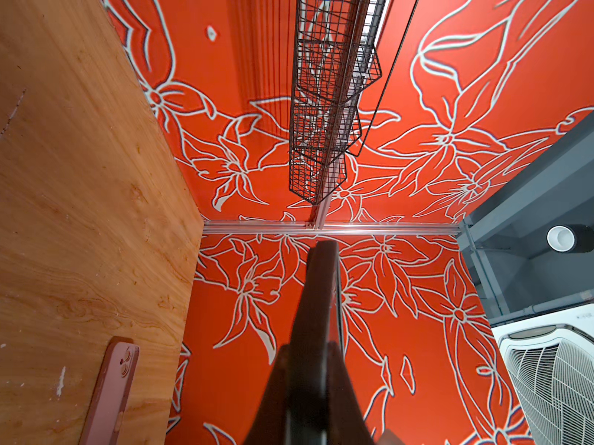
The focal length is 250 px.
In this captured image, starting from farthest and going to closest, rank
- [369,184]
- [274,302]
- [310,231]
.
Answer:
[310,231] > [274,302] > [369,184]

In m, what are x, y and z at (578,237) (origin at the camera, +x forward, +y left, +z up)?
(1.420, -1.649, -0.083)

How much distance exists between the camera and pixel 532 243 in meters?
2.523

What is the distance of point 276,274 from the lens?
33.19 inches

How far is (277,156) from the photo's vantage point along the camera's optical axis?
0.640 metres

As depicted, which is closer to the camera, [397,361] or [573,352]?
[397,361]

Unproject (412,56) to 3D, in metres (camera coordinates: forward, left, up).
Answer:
(0.433, -0.207, 0.278)

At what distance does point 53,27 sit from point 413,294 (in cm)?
96.0

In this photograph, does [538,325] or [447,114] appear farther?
[538,325]

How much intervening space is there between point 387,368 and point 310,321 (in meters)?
0.788

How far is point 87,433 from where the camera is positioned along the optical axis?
1.089 feet

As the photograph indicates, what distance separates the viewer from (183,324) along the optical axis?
66.3cm

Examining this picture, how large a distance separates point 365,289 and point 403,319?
0.140 m

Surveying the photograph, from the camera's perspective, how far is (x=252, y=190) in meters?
0.753

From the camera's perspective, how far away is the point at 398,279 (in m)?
0.856

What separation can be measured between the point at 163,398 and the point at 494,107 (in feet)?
3.022

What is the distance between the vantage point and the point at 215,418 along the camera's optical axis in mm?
658
